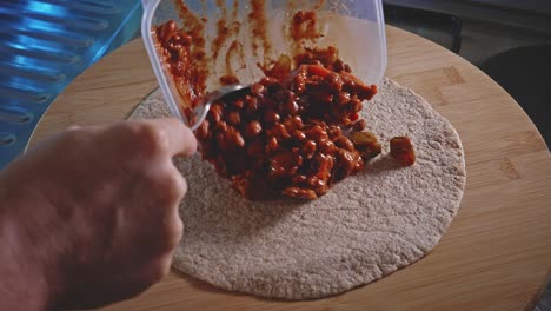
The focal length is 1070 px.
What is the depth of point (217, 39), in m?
0.870
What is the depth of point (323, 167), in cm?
80.7
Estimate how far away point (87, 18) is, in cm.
107.9
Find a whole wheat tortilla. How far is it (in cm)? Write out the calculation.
Location: (326, 223)
Edge pixels: (176, 256), (463, 171)
Size in pixels = √((463 − 176)² + (256 − 171)²) = 299 px
Physical size ≈ 22.0 cm
Distance from the camera = focal length × physical size ÷ size in pixels = 1070 × 22.0 ÷ 299 = 78.7 cm
